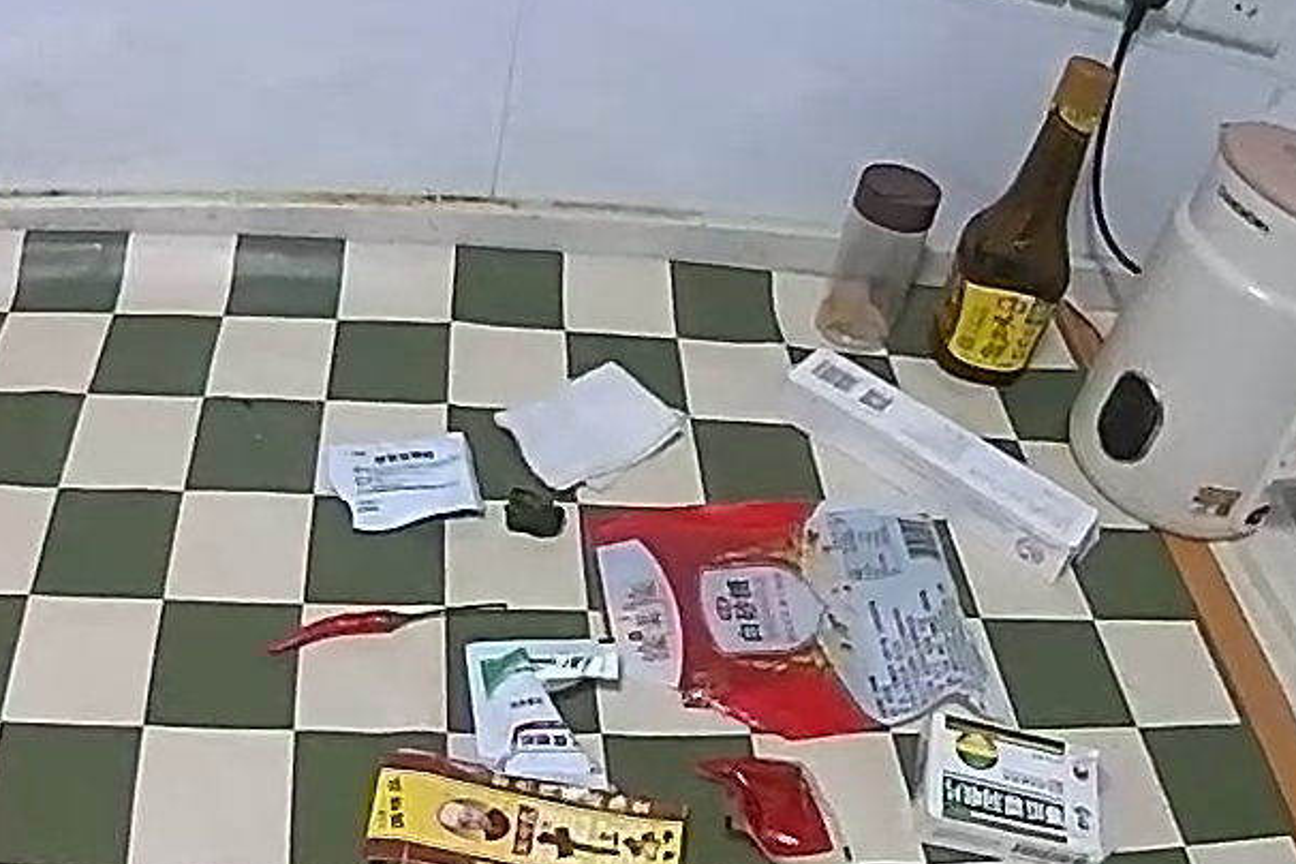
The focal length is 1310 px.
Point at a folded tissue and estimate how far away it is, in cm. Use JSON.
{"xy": [587, 424], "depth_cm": 77.8}
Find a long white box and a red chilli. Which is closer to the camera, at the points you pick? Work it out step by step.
Long white box: pixel (939, 456), depth ≈ 81.9 cm
Red chilli: pixel (351, 625), depth ≈ 63.3 cm
Comparison: 63.3 < 81.9
Answer: red chilli
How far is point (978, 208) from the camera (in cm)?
94.9
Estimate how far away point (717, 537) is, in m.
0.740
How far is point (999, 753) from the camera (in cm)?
67.2
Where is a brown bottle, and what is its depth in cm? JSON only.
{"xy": [1014, 238], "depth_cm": 84.7}
